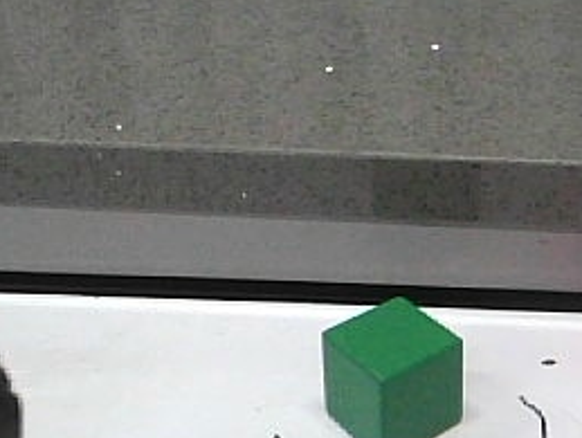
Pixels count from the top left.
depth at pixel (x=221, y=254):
24.6 inches.
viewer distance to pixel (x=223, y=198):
23.8 inches.
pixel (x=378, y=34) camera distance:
28.1 inches.
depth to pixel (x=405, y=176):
22.6 inches.
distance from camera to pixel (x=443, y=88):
25.1 inches.
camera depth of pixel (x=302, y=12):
29.8 inches.
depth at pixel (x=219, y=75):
26.3 inches.
